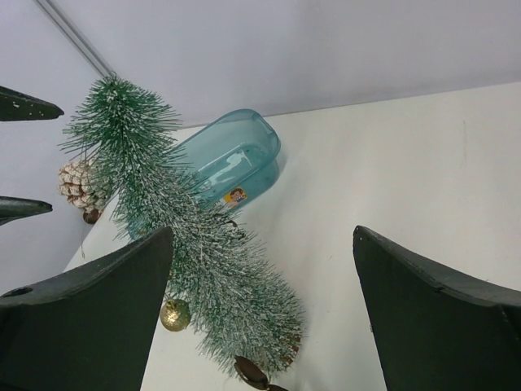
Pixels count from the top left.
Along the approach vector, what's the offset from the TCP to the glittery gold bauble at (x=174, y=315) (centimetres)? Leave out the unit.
4.6
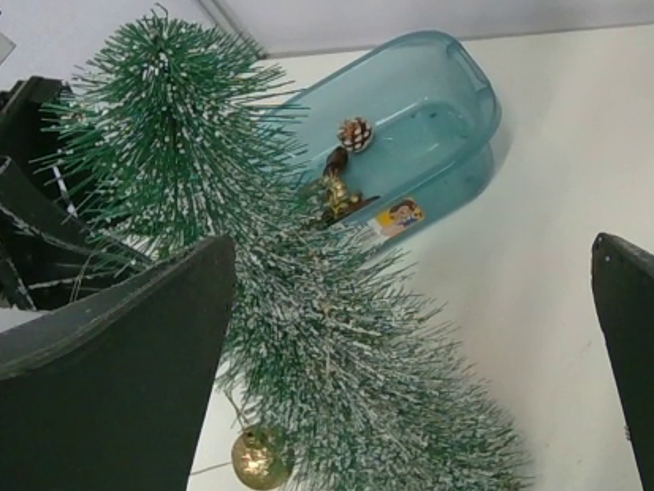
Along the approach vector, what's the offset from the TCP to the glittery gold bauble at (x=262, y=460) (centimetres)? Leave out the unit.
1.6
